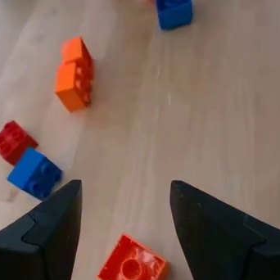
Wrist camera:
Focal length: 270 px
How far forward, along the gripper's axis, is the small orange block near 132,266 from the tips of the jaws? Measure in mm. Approx. 28 millimetres
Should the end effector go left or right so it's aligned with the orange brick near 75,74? Left
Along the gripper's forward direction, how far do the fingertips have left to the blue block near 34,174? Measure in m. Approx. 0.090 metres
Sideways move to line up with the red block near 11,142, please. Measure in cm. Left: 9.5 centimetres
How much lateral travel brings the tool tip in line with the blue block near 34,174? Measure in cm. Left: 6.2 centimetres
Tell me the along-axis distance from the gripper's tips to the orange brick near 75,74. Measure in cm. Approx. 15.6 centimetres
